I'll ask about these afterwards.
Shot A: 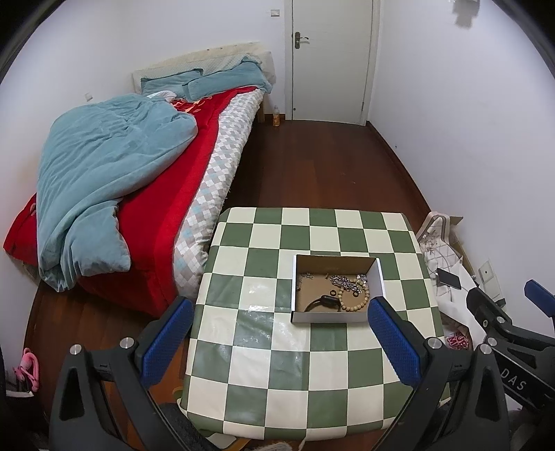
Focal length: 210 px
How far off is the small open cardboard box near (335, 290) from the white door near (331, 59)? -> Straight line: 222.9cm.
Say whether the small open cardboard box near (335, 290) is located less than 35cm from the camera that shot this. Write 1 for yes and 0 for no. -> 0
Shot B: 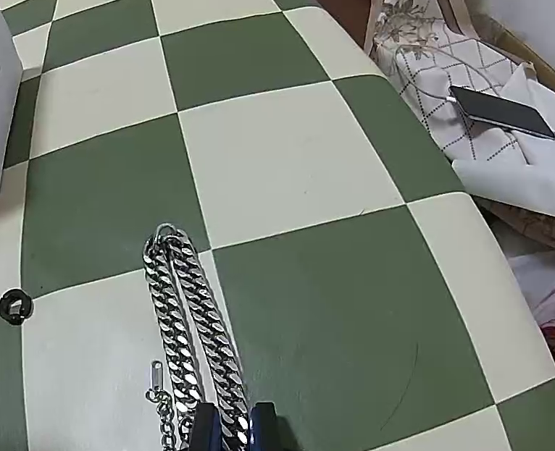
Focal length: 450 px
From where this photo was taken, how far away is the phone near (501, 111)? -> Its depth is about 56.1cm.
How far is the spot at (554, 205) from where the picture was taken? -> The depth is 43.2cm.
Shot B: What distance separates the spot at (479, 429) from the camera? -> It's roughly 11.9cm from the lens.
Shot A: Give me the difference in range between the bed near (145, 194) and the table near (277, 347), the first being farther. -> Approximately 20.5cm.
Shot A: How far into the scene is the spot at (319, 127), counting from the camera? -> Looks like 203.5cm.
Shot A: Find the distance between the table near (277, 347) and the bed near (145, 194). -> Roughly 58.6cm.
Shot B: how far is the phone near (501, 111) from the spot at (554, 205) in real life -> ~18.7cm
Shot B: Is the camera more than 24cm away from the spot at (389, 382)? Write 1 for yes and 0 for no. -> 0
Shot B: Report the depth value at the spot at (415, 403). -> Close to 12.5cm.
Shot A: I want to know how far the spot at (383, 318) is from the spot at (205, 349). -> I get 38.6cm.
